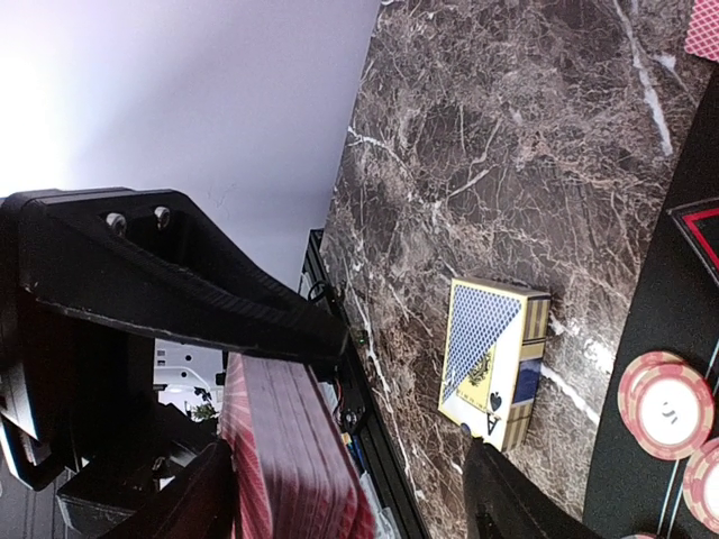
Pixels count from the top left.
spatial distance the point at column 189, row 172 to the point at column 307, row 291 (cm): 26.9
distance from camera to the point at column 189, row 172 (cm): 47.3
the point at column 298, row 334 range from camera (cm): 8.4
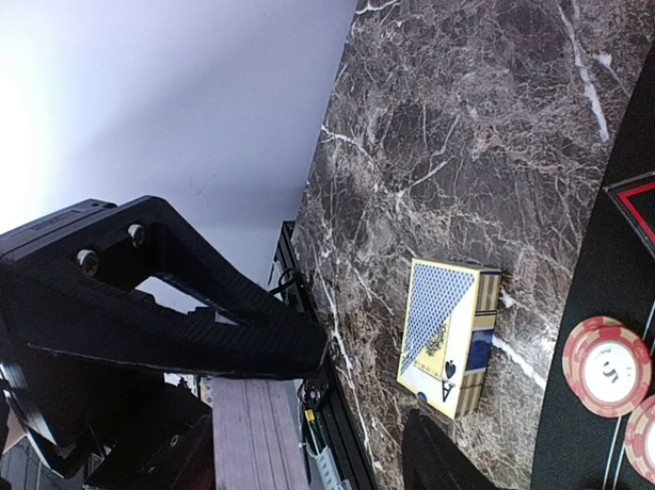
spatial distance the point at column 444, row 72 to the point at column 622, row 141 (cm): 15.5
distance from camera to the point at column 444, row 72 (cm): 24.4
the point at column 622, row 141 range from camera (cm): 12.1
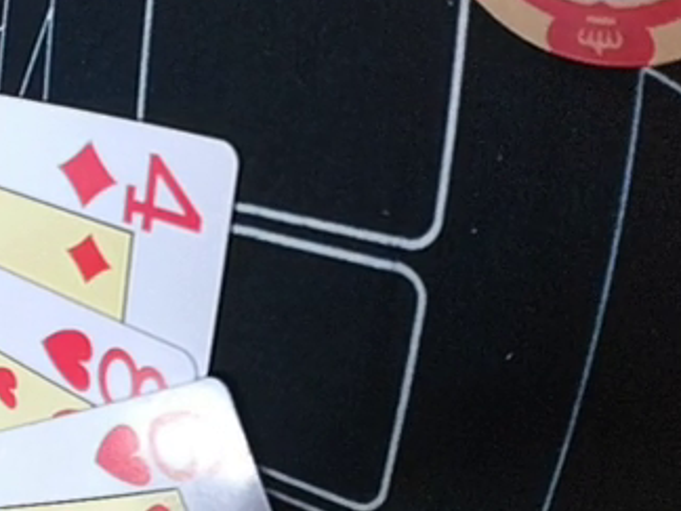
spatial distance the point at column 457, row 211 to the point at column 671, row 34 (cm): 3.1
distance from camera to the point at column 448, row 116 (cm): 7.9
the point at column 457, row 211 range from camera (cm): 8.1
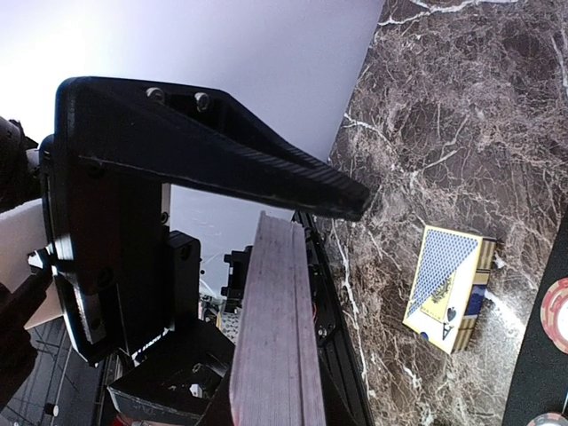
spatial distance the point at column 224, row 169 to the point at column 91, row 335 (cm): 9.6
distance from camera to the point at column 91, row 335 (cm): 10.3
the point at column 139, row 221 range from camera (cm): 10.8
